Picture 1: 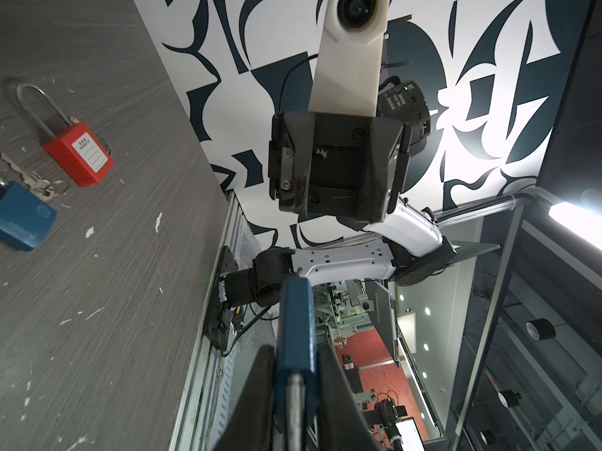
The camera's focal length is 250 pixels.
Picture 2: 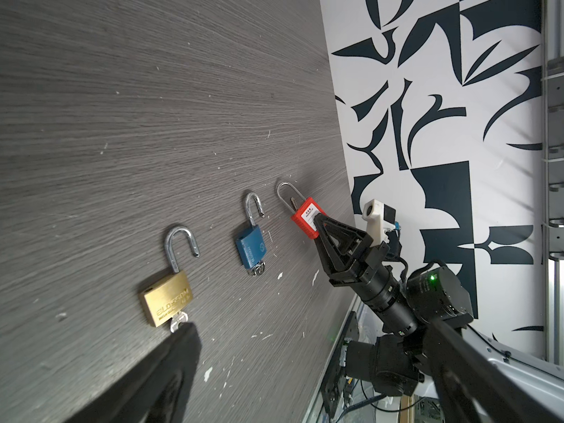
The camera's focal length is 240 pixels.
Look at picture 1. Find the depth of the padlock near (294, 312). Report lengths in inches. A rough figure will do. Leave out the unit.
3

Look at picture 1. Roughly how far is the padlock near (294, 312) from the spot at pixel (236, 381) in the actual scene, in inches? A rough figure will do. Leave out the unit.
18

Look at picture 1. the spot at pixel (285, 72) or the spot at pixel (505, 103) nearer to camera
spot at pixel (285, 72)

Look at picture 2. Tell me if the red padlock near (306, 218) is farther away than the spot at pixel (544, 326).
No

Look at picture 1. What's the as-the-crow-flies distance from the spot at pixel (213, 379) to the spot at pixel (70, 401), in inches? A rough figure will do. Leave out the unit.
9

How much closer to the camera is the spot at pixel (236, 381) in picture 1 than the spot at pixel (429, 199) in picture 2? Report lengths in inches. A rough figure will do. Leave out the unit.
5

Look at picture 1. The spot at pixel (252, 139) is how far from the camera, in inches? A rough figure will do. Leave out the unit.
26

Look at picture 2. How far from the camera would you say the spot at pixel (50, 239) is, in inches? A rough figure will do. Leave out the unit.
6

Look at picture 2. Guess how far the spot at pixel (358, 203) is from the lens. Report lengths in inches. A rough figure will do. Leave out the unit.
28

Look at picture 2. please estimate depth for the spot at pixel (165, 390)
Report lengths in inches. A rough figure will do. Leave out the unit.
3

